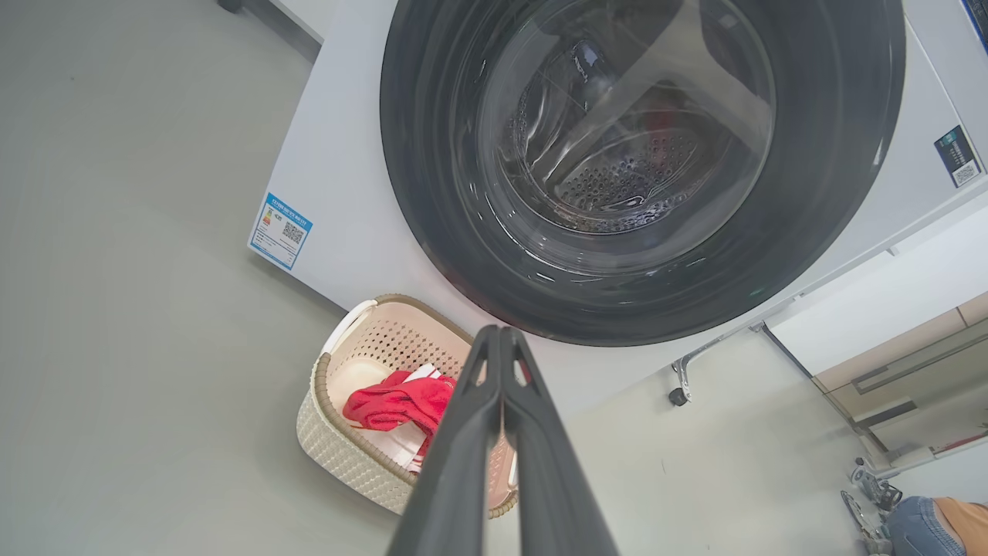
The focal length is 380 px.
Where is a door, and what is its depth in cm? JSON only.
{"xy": [433, 194], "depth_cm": 40.4}
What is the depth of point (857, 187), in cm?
31.4
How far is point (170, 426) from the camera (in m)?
0.376
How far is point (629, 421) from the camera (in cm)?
94.4
